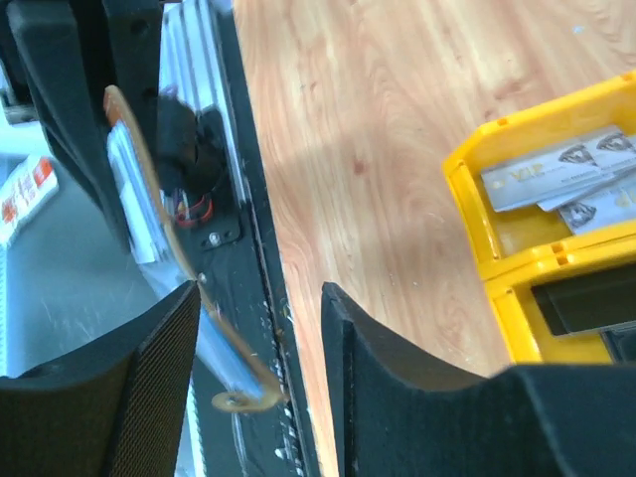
**What distance separates the point at column 52, row 126 from the camera? Give it in inches. Roughly is fine.**
Estimated at 8 in.

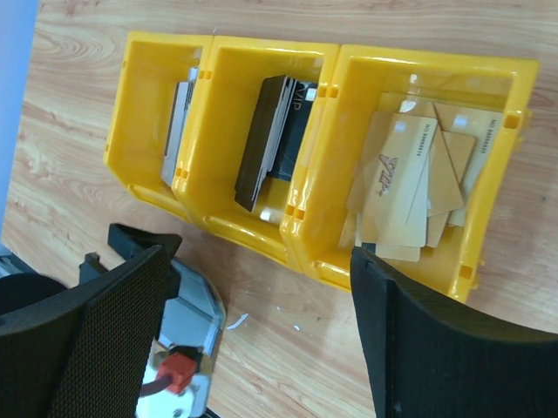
**What distance separates the point at column 483, row 285 from the camera? Give it in inches. Roughly is fine.**
Estimated at 11 in.

